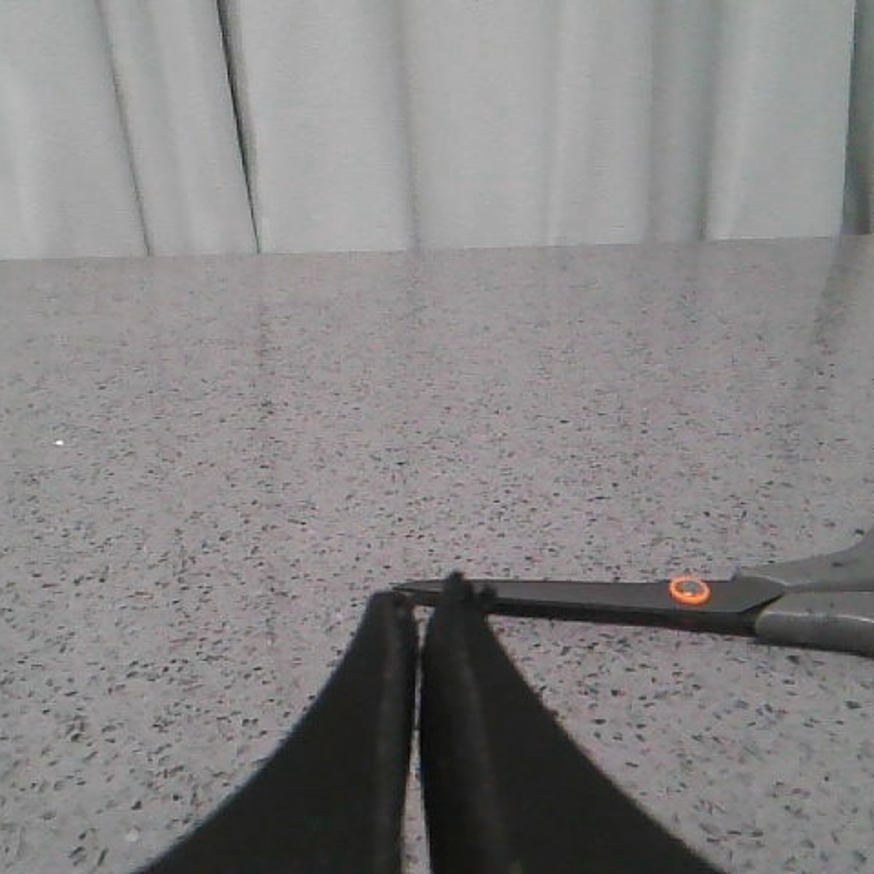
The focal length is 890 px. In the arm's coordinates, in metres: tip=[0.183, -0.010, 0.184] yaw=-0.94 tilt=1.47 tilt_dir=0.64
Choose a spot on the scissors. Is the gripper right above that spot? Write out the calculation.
Scissors: at (785, 610)
Going straight down, the gripper lands: below the picture
Error right in the picture ~ 0.097 m
Error up in the picture ~ 0.100 m
Picture right, in the arm's axes = (cos(yaw), sin(yaw)) = (cos(-0.94), sin(-0.94)) = (0.590, -0.808)
Picture up, in the arm's axes = (-sin(yaw), cos(yaw)) = (0.808, 0.590)
Move = error right * picture right + error up * picture up = 0.097 * (0.590, -0.808) + 0.100 * (0.808, 0.590) = (0.138, -0.019) m
Target = tip + move = (0.183, -0.010) + (0.138, -0.019) = (0.321, -0.029) m
Distance to move = sqrt(0.138**2 + (-0.019)**2) = 0.139 m
Lined up (within 0.02 m)? 0.139 >= 0.02, so no
